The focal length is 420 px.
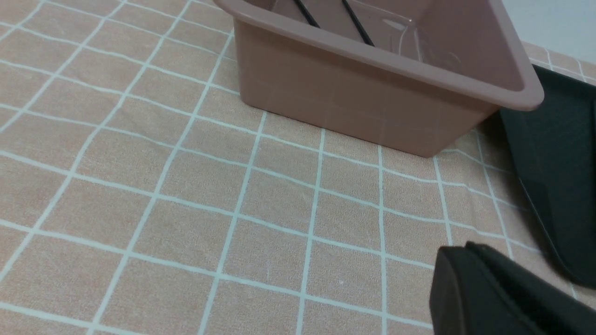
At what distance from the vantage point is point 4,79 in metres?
0.262

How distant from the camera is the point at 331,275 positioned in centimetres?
24.0

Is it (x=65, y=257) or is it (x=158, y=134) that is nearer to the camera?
(x=65, y=257)

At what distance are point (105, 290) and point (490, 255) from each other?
0.555ft

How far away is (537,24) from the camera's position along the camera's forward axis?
0.540m

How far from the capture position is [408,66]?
24.7 cm

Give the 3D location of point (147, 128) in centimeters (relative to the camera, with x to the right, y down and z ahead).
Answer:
(-9.8, -2.9, 27.1)

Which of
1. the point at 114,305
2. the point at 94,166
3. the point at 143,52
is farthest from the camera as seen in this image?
the point at 143,52

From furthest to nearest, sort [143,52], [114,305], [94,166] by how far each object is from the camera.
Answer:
[143,52] > [94,166] > [114,305]

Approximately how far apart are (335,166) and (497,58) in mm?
148

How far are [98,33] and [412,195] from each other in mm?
263

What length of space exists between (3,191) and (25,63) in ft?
0.351

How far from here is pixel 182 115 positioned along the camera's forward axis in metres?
0.288

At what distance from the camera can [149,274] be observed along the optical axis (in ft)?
0.685

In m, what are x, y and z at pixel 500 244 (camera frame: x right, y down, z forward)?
(0.141, 0.050, 0.297)

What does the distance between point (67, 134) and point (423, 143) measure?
238 millimetres

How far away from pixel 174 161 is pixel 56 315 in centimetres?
10.7

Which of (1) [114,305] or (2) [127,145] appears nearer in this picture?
(1) [114,305]

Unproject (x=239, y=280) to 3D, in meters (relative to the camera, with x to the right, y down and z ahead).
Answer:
(-0.032, 0.057, 0.221)

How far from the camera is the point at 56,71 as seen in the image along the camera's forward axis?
28.0 cm

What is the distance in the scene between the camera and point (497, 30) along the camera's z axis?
33.4 centimetres

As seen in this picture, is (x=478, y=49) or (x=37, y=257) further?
(x=478, y=49)

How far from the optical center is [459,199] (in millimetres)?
314
